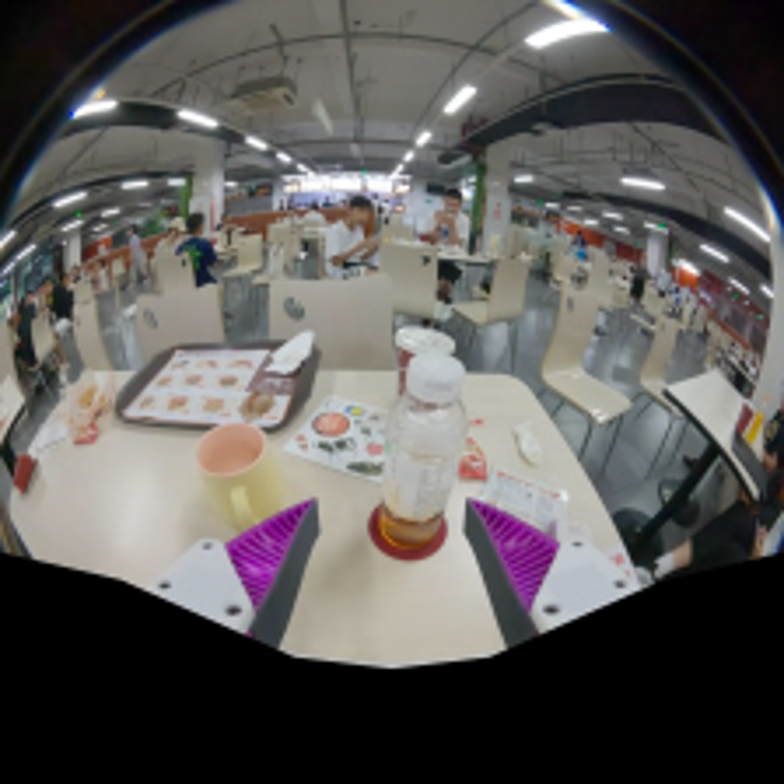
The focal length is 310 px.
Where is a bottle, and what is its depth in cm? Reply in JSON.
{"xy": [428, 425], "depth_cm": 21.5}
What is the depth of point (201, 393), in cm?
49.3
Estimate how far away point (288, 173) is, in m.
5.919
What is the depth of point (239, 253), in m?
3.122
